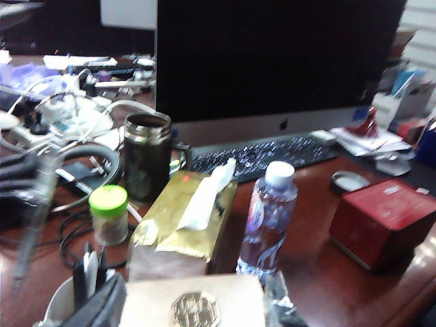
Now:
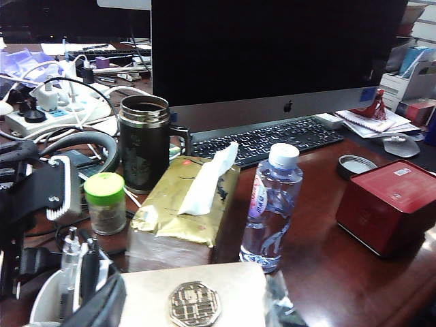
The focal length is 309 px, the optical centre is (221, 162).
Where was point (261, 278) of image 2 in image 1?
[258, 290]
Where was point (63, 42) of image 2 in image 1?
[67, 55]
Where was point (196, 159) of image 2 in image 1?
[195, 174]
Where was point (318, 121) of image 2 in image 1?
[313, 138]
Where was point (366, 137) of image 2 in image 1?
[358, 155]
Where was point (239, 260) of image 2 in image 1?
[236, 273]
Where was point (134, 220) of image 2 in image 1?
[135, 233]
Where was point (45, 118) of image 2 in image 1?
[49, 131]
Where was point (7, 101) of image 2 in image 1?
[12, 112]
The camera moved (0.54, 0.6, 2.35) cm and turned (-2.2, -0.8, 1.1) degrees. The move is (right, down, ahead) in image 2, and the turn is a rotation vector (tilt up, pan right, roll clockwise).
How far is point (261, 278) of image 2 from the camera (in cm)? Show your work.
Match in image 1: (258, 290)
Lens distortion: small
Corrected for the turn = (258, 290) rotated by (2.2, 0.8, -1.1) degrees = (264, 276)
Parallax in x = 264 − 261 = 3 px, too small to triangulate
Depth ≈ 31.0 cm
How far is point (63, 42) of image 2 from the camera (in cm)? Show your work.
Match in image 1: (67, 55)
Lens distortion: small
Corrected for the turn = (67, 55) rotated by (2.2, 0.8, -1.1) degrees = (68, 45)
Parallax in x = 68 − 63 = 5 px, too small to triangulate
Depth ≈ 93.6 cm
